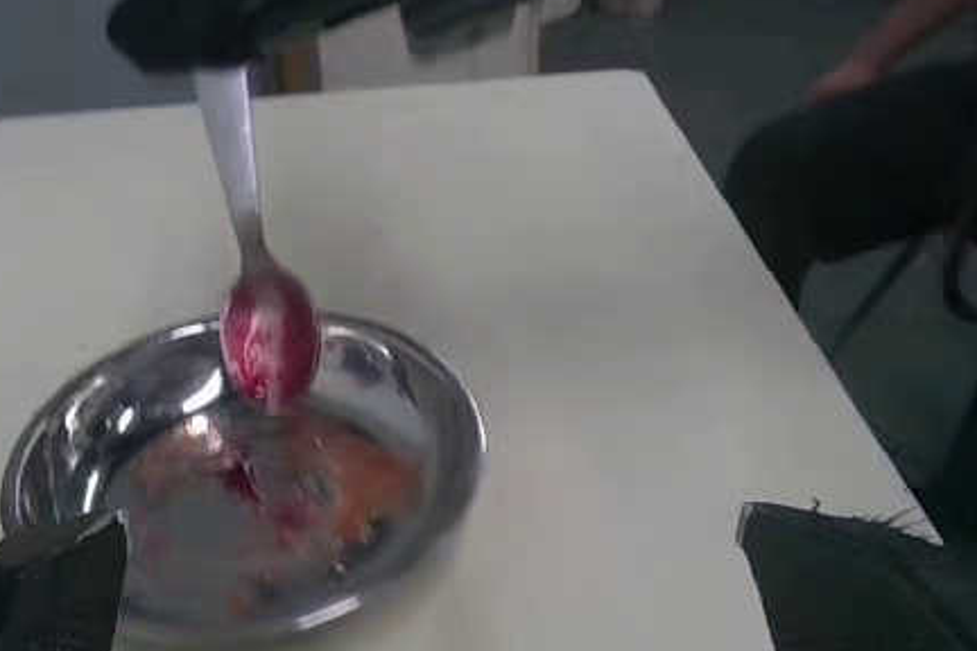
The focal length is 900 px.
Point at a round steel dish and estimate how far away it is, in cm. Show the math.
Location: (270, 525)
Opposite edges: (4, 494), (480, 469)
Size in pixels = sqrt((480 - 4)^2 + (494 - 469)^2) = 477 px
Actual size ≈ 13.8 cm
Depth = focal length * actual size / size in pixels = 900 * 13.8 / 477 = 26.0 cm
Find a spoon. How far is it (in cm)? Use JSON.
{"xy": [270, 317], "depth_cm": 23.8}
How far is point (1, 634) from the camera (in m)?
0.068
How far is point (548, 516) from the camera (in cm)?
26.7
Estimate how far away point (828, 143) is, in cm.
87.3
